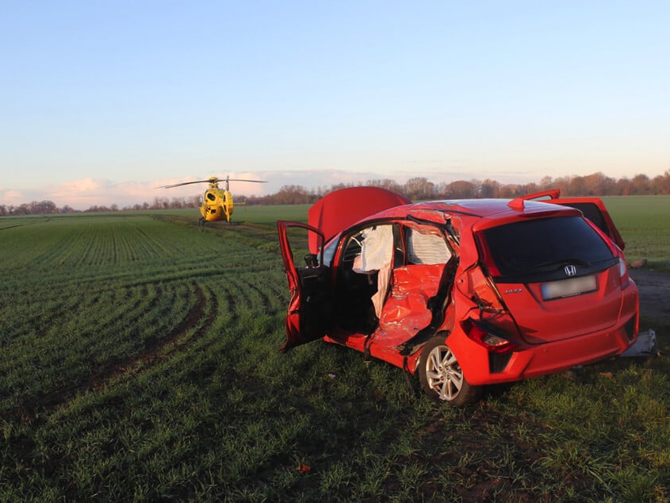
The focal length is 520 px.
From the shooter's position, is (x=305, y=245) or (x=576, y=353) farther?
(x=305, y=245)

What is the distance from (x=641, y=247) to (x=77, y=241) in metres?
33.0

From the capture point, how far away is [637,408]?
3863 mm

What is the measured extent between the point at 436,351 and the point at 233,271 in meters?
11.2

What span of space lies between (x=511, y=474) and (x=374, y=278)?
3029 mm

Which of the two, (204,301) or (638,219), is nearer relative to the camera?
(204,301)

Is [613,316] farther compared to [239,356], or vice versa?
[239,356]

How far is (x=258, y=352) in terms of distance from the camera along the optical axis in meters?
6.23

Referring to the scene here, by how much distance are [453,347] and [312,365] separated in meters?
2.01

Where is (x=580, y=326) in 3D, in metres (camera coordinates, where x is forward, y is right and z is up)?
(3.98, 1.88, -0.57)

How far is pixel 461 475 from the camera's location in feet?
10.6

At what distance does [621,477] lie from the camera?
2987 mm

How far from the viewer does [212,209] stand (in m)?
39.1

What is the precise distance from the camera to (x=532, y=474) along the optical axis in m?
3.18

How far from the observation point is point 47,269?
18.1m

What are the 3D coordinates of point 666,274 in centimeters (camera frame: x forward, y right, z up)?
(1082, 693, -49)

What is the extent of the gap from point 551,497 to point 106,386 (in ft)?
13.8

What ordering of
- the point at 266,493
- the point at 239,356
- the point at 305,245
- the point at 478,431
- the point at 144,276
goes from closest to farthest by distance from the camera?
1. the point at 266,493
2. the point at 478,431
3. the point at 239,356
4. the point at 144,276
5. the point at 305,245

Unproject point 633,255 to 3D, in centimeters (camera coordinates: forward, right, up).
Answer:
(1704, 981, -12)

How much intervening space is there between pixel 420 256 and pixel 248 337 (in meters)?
2.68

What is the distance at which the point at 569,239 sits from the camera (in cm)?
425

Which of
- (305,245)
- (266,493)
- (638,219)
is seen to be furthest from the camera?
(638,219)

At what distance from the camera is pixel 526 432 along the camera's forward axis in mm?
3706
